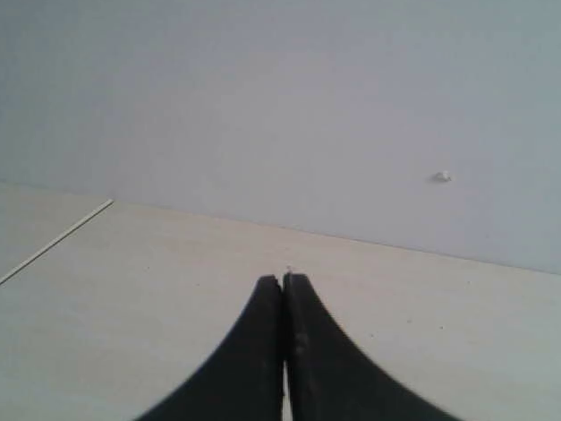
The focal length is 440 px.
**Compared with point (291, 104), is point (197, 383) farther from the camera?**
no

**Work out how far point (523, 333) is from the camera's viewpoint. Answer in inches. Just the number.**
20.9

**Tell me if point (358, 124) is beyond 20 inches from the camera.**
yes

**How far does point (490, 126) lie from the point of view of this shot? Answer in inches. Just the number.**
23.2

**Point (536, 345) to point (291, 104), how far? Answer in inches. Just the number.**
16.6

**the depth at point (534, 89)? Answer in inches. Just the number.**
22.0

